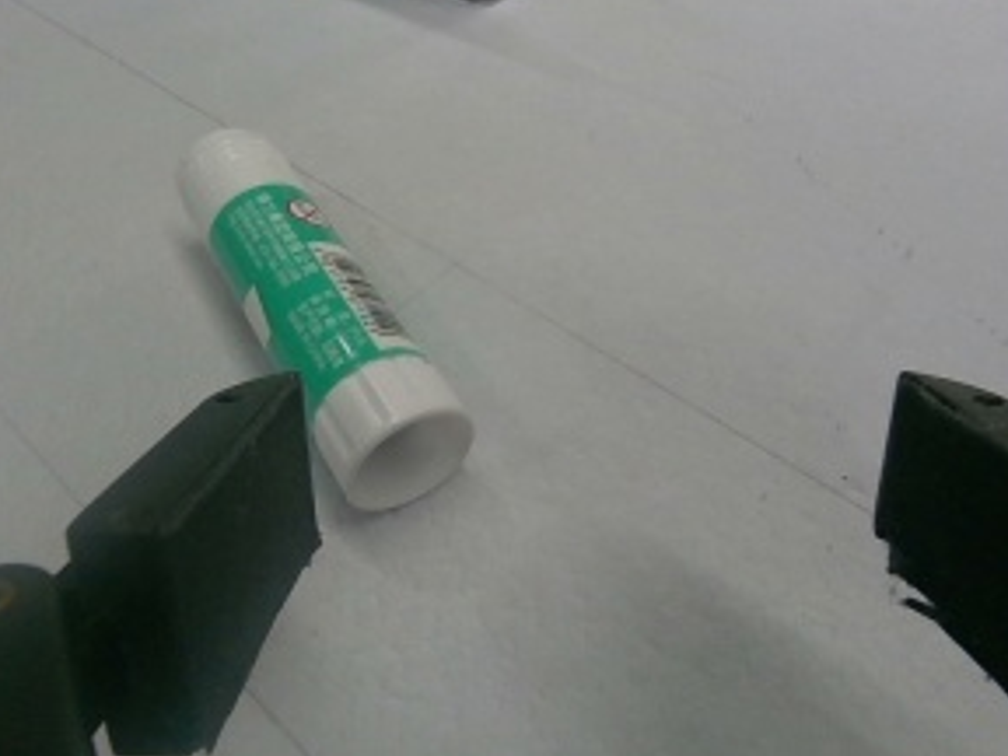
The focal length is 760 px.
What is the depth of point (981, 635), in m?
0.080
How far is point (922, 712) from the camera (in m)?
0.120
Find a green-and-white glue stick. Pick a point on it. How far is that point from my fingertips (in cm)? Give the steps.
Where the fingertips would meet: pixel (587, 418), depth ≈ 11.2 cm
Green-and-white glue stick: pixel (320, 344), depth ≈ 13.5 cm
Forward = object depth - fingertip depth = 13.5 - 11.2 = 2.3 cm
Right of the fingertips ≈ -4.5 cm
Down from the fingertips ≈ -1.2 cm
Total distance = sqrt(forward^2 + right^2 + down^2) = sqrt(2.3^2 + (-4.5)^2 + (-1.2)^2) = 5.2 cm
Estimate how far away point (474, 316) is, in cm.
17.2
